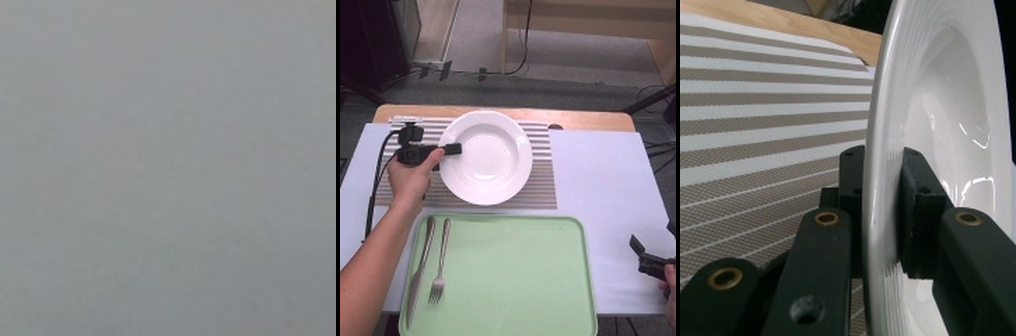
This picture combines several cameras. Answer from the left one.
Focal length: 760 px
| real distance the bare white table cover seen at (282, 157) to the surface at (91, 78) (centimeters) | 6.8 |
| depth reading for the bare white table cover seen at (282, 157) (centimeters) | 21.3 |
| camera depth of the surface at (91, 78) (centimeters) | 24.1 |
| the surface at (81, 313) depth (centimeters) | 18.0 |
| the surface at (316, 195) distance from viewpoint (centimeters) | 20.2 |
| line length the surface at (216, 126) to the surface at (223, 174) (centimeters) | 2.0 |
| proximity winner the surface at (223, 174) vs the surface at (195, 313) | surface at (195, 313) |
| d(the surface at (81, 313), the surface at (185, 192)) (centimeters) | 4.5 |
